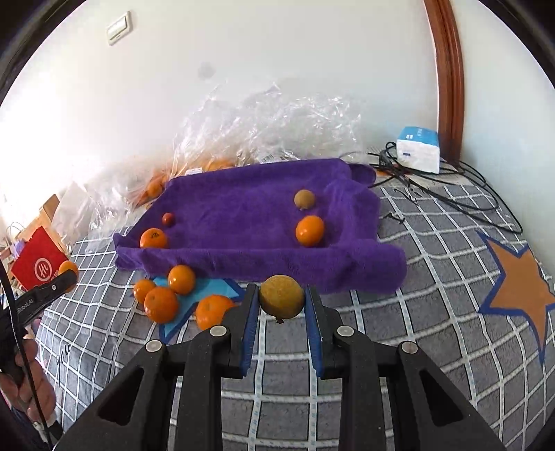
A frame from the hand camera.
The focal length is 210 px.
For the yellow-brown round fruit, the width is 2.5 centimeters.
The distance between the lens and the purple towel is 30.6 centimeters.
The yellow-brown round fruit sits 10.3 centimeters from the camera.
